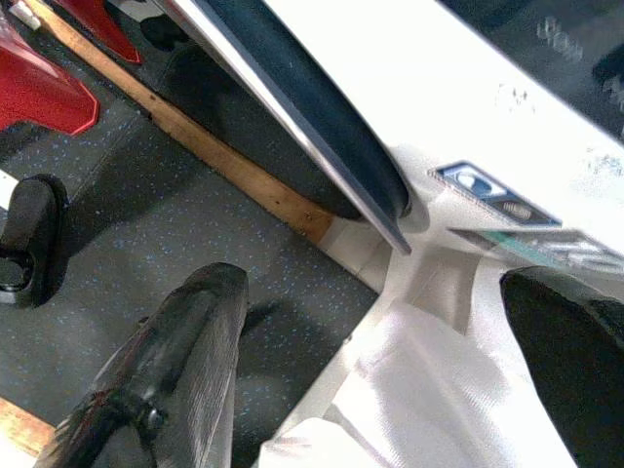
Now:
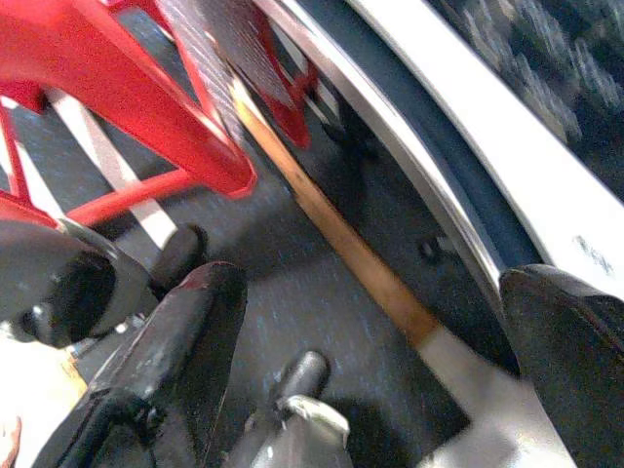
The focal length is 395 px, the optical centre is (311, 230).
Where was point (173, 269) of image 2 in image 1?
[29, 229]
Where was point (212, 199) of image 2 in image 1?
[54, 141]
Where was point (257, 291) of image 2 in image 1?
[139, 229]
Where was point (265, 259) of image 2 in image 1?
[138, 194]
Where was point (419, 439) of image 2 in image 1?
[335, 325]
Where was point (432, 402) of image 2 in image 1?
[340, 289]
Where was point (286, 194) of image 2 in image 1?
[140, 119]
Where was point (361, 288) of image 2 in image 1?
[247, 199]
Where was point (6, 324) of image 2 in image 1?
out of view
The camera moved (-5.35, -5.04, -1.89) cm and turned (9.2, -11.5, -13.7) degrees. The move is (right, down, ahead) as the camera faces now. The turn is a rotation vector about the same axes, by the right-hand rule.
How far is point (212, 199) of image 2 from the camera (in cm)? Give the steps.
Same point in image 1: (54, 141)
Lens distortion: small
With the camera's turn undone = (54, 141) rotated by (-9.2, 11.5, 13.7) degrees = (177, 169)
Disparity in x = 177 - 212 = -35 px
Pixels from centre = 177 - 311 = -134 px
Depth = (focal length · move right - pixels from centre · move ahead) / disparity = (395 · (-5.35) - (-134) · (-1.89)) / (-35) = (-2113.25 - 253.26) / (-35) = -2366.51 / (-35) = 67.6 cm
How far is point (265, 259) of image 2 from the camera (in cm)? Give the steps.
Same point in image 1: (138, 194)
Lens distortion: small
With the camera's turn undone = (138, 194) rotated by (-9.2, 11.5, 13.7) degrees = (231, 229)
Disparity in x = 231 - 265 = -34 px
Pixels from centre = 231 - 311 = -80 px
Depth = (focal length · move right - pixels from centre · move ahead) / disparity = (395 · (-5.35) - (-80) · (-1.89)) / (-34) = (-2113.25 - 151.2) / (-34) = -2264.45 / (-34) = 66.6 cm
